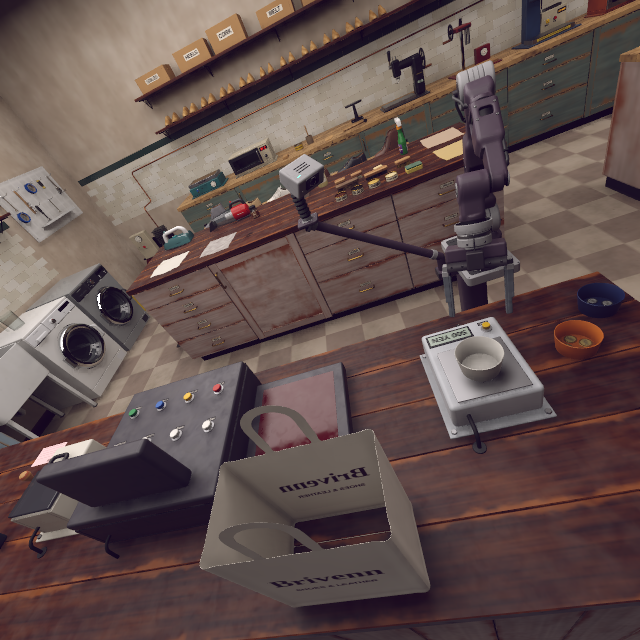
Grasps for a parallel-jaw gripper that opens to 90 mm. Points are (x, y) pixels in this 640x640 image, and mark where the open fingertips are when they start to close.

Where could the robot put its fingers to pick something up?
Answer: [[551, 344], [597, 358]]

